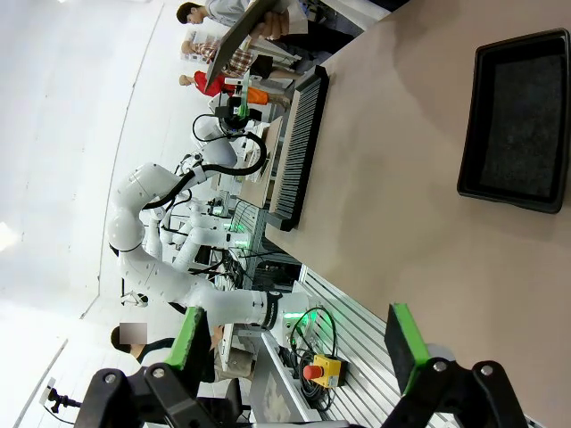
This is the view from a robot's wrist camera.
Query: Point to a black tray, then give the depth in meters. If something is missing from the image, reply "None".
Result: 521,119, 0.3 m
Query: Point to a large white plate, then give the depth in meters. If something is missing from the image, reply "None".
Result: None
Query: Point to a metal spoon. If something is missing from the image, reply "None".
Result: None
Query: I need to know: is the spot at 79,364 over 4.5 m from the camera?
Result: No.
